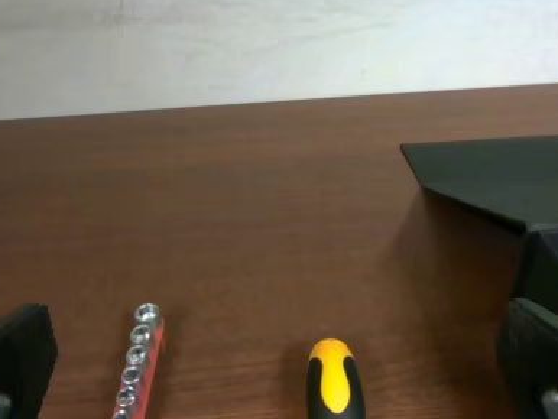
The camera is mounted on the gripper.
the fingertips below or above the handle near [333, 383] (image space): Above
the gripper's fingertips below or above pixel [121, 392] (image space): Above
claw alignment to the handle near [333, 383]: Right by 2.8 cm, then down by 13.1 cm
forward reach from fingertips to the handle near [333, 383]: 9.0 cm
